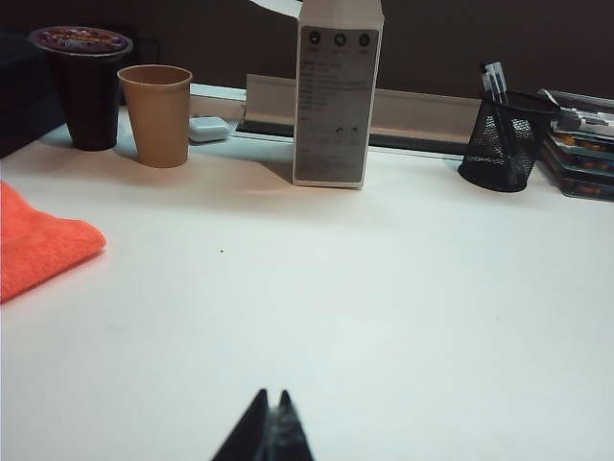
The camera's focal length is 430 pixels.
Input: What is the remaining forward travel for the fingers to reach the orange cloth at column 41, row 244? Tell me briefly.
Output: Roughly 8.2 inches ahead of the tips.
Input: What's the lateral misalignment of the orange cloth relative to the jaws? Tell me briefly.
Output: About 7.5 inches left.
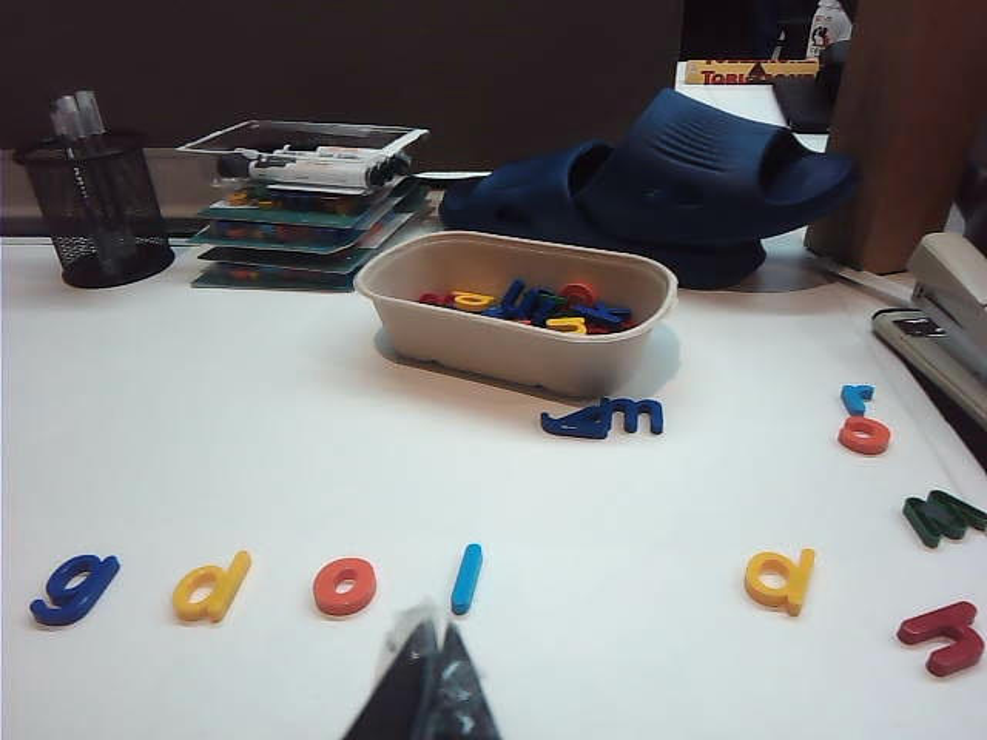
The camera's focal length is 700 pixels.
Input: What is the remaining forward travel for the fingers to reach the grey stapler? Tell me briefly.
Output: Roughly 11.7 inches ahead of the tips.
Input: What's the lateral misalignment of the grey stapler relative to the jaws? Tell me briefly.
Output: About 10.0 inches right.
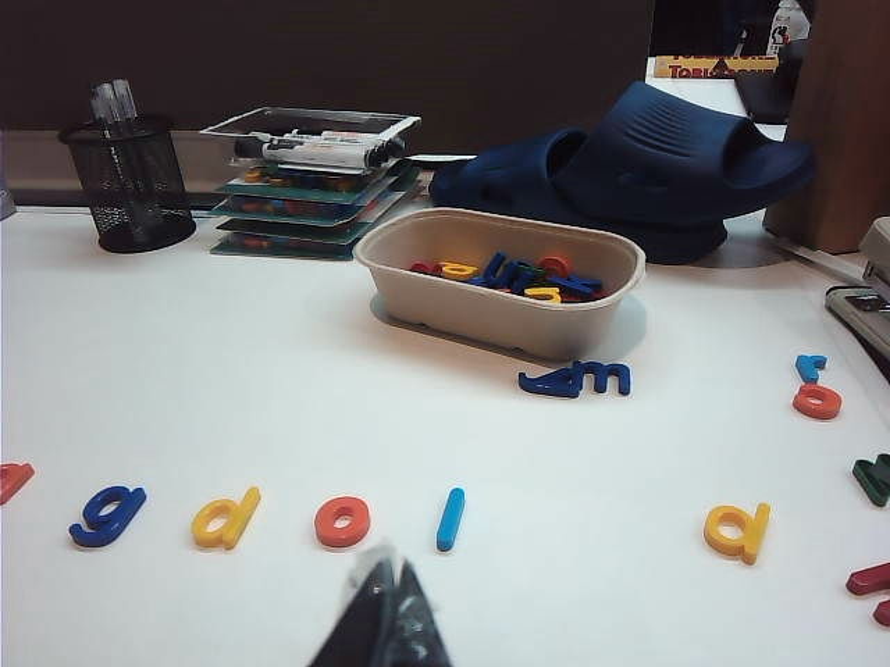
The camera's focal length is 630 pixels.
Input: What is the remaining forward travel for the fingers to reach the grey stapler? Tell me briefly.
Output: Roughly 11.8 inches ahead of the tips.
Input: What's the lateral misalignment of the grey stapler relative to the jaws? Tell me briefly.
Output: About 10.4 inches right.
